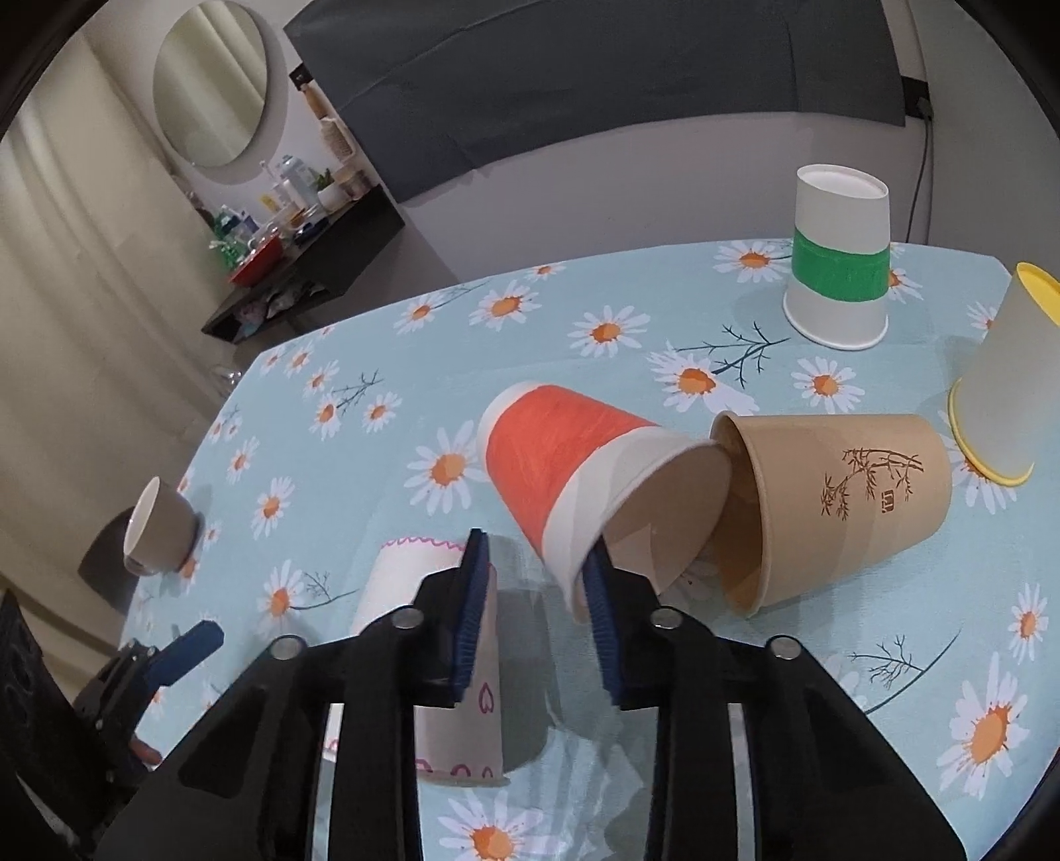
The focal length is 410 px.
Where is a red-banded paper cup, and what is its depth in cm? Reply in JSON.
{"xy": [580, 470], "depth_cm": 12.1}
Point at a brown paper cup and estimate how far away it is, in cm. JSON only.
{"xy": [826, 495], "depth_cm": 9.0}
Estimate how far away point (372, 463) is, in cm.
27.0
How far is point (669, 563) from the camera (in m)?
0.145
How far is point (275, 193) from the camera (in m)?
0.811
